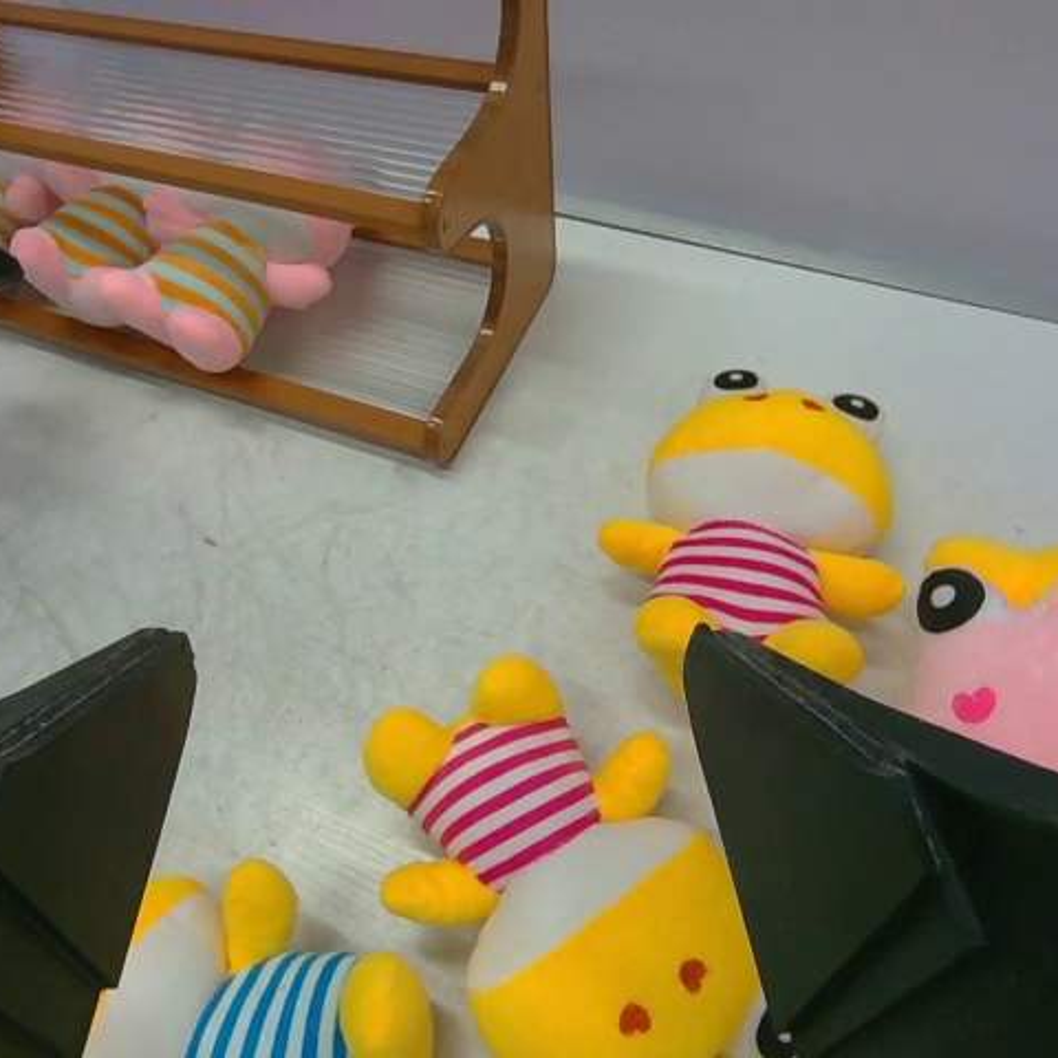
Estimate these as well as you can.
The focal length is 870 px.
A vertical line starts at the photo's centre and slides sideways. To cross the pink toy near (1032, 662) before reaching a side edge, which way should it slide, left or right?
right
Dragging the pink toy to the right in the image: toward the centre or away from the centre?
away from the centre
